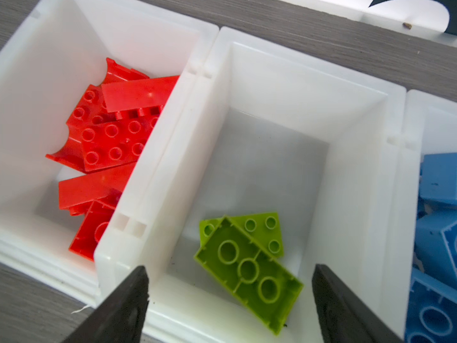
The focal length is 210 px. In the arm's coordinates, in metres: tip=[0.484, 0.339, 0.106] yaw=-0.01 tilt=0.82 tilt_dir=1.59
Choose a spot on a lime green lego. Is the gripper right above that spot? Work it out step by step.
Lime green lego: pixel (261, 225)
Going straight down, the gripper lands at: (232, 263)
Error right in the picture ≈ 0.022 m
Error up in the picture ≈ 0.023 m
Picture right, in the arm's axes = (cos(yaw), sin(yaw)) = (cos(-0.01), sin(-0.01)) = (1.000, -0.010)
Picture up, in the arm's axes = (-sin(yaw), cos(yaw)) = (0.010, 1.000)
Move = error right × picture right + error up × picture up = 0.022 × (1.000, -0.010) + 0.023 × (0.010, 1.000) = (0.022, 0.023) m
Goal = tip + move = (0.484, 0.339) + (0.022, 0.023) = (0.506, 0.362) m
Length of the move = √(0.022² + 0.023²) = 0.032 m
Lined up (within 0.02 m)? 0.032 ≥ 0.02, so no
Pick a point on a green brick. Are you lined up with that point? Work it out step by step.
Green brick: pixel (232, 256)
Going straight down, the gripper lands at: (232, 263)
Error right in the picture ≈ -0.001 m
Error up in the picture ≈ 0.005 m
Picture right, in the arm's axes = (cos(yaw), sin(yaw)) = (cos(-0.01), sin(-0.01)) = (1.000, -0.010)
Picture up, in the arm's axes = (-sin(yaw), cos(yaw)) = (0.010, 1.000)
Move = error right × picture right + error up × picture up = -0.001 × (1.000, -0.010) + 0.005 × (0.010, 1.000) = (-0.001, 0.005) m
Goal = tip + move = (0.484, 0.339) + (-0.001, 0.005) = (0.483, 0.344) m
Length of the move = √((-0.001)² + 0.005²) = 0.005 m
Lined up (within 0.02 m)? 0.005 < 0.02, so yes
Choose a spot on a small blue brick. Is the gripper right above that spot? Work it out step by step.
Small blue brick: pixel (453, 187)
Going straight down, the gripper lands at: (232, 263)
Error right in the picture ≈ 0.145 m
Error up in the picture ≈ 0.044 m
Picture right, in the arm's axes = (cos(yaw), sin(yaw)) = (cos(-0.01), sin(-0.01)) = (1.000, -0.010)
Picture up, in the arm's axes = (-sin(yaw), cos(yaw)) = (0.010, 1.000)
Move = error right × picture right + error up × picture up = 0.145 × (1.000, -0.010) + 0.044 × (0.010, 1.000) = (0.145, 0.043) m
Goal = tip + move = (0.484, 0.339) + (0.145, 0.043) = (0.629, 0.382) m
Length of the move = √(0.145² + 0.043²) = 0.151 m
Lined up (within 0.02 m)? 0.151 ≥ 0.02, so no
